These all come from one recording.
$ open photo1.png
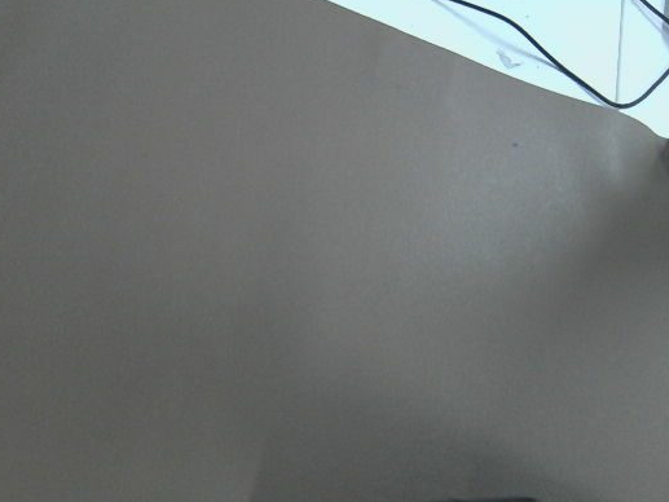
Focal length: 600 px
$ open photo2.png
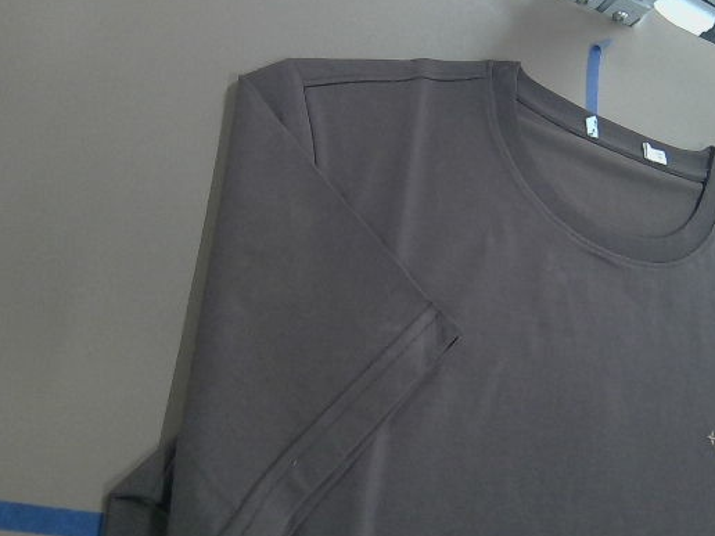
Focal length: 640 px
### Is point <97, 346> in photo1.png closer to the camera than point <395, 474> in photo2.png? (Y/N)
Y

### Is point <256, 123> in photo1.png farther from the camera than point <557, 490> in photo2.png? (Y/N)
N

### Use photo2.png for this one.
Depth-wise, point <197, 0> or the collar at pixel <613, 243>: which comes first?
point <197, 0>

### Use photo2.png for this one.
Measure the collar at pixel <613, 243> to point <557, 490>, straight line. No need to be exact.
16 cm

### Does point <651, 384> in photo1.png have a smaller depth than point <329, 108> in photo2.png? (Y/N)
Y

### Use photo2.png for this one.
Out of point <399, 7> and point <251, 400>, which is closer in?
point <251, 400>

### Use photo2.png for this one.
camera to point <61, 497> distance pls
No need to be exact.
26 cm

